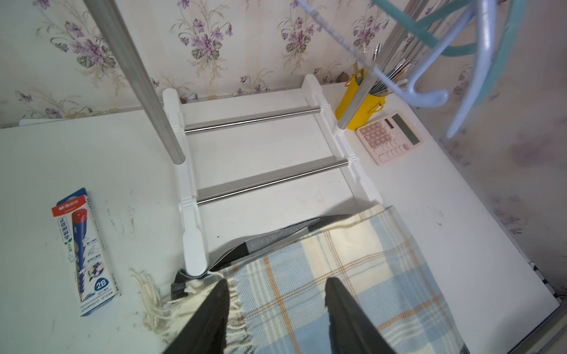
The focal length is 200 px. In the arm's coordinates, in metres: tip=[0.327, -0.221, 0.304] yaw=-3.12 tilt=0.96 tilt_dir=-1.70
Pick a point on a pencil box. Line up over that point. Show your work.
Pencil box: pixel (97, 288)
Going straight down, the gripper lands at: (246, 284)
Gap right in the picture: about -0.225 m
Gap up in the picture: about -0.003 m
Picture right, in the arm's axes = (cos(yaw), sin(yaw)) = (cos(-3.12), sin(-3.12)) = (-1.000, -0.022)
Picture up, in the arm's axes = (-sin(yaw), cos(yaw)) = (0.022, -1.000)
Move = gap right * picture right + gap up * picture up = -0.225 * (-1.000, -0.022) + (-0.003) * (0.022, -1.000) = (0.225, 0.008) m
Goal = tip + move = (0.327, -0.221) + (0.225, 0.008) = (0.552, -0.213) m
Distance to move = sqrt(0.225^2 + 0.008^2) = 0.225 m
Already lined up (within 0.02 m)? 0.225 >= 0.02, so no
